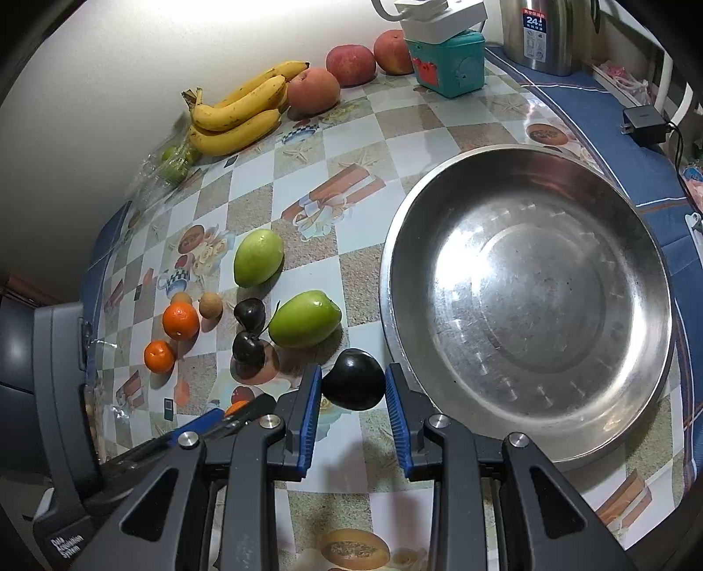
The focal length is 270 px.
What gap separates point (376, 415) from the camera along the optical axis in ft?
0.566

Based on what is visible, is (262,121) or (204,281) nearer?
(204,281)

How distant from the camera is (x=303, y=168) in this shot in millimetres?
271

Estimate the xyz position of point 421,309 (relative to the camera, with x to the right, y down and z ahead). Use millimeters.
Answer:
(48, 5, 176)

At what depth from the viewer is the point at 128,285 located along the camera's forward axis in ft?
1.125

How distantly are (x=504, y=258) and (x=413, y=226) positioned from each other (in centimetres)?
7.3

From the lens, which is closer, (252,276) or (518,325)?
(518,325)

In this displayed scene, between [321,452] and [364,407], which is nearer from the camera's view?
[364,407]

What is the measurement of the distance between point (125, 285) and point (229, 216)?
266 millimetres

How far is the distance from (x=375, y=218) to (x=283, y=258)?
0.090 metres

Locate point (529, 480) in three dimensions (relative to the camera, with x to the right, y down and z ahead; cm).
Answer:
(4.7, 4.7, 4.7)

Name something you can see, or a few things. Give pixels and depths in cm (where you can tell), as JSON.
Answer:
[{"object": "teal box", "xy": [447, 66]}, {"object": "steel bowl", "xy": [532, 307], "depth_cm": 15.9}, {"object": "dark plum", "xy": [353, 384], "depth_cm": 11.3}, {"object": "steel kettle", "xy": [545, 31]}, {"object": "charger", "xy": [643, 125]}]

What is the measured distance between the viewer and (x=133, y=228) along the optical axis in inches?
15.99

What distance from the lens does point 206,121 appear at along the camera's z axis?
298 millimetres

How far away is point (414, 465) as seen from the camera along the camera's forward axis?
63mm

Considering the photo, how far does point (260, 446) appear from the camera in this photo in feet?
0.212

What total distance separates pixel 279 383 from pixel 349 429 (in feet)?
0.222

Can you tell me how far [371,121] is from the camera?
0.264m
